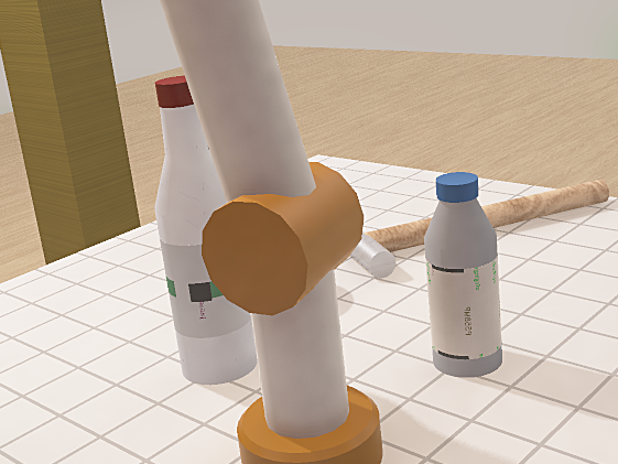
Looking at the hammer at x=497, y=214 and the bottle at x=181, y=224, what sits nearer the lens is the bottle.
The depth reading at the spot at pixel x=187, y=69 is five hundred eleven millimetres.
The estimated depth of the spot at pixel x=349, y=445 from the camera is five hundred fifty-eight millimetres.
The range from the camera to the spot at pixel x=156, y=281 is nine hundred eighteen millimetres.
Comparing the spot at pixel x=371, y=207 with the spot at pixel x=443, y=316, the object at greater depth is the spot at pixel x=371, y=207.
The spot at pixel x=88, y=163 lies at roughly two thousand three hundred sixty-nine millimetres from the camera.
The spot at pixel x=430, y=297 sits six hundred eighty millimetres from the camera.
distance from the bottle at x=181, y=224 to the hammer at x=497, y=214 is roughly three hundred ninety-three millimetres
